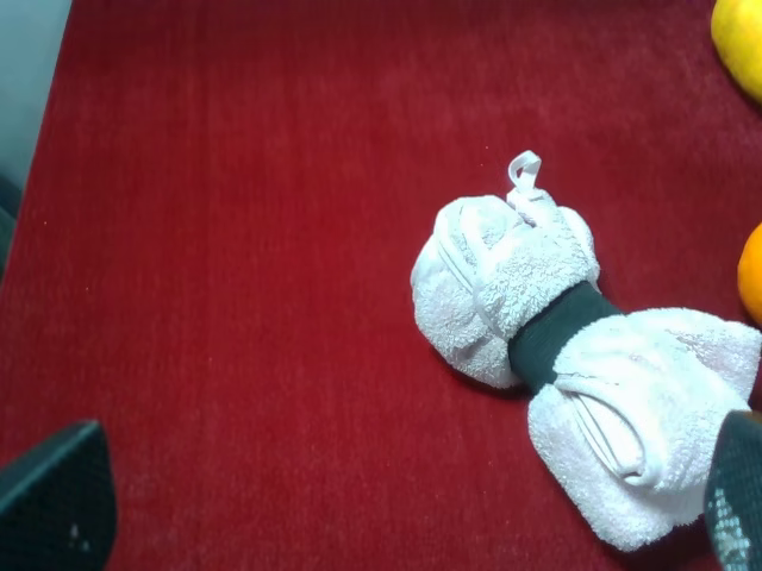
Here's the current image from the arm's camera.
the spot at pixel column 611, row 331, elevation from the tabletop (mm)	79
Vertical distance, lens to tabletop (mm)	359
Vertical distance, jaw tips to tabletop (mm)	238
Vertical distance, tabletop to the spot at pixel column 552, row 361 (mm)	58
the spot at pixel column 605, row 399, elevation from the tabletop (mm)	79
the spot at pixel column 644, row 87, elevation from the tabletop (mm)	0
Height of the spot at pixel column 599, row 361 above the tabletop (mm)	79
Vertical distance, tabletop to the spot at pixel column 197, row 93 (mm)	0
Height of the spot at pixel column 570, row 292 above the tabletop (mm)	72
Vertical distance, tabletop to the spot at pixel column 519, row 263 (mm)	80
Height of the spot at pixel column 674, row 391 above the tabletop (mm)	84
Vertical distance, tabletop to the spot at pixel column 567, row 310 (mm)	70
